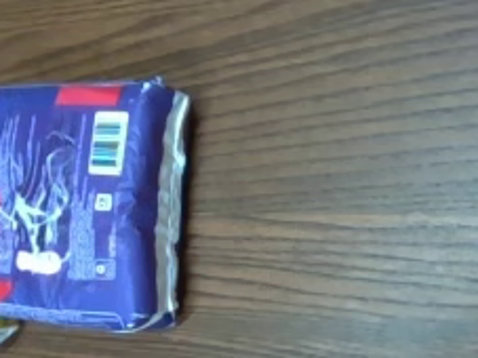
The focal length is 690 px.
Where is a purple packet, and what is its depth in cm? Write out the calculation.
Location: (68, 230)
Edge pixels: (61, 323), (75, 86)
Span in pixels = √((75 - 61)² + (323 - 86)²) = 237 px
Actual span ≈ 12.5 cm
Depth = focal length × actual span / span in pixels = 690 × 12.5 / 237 = 36.4 cm
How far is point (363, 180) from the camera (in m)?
0.36
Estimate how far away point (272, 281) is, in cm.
37.4
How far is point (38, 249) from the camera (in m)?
0.36
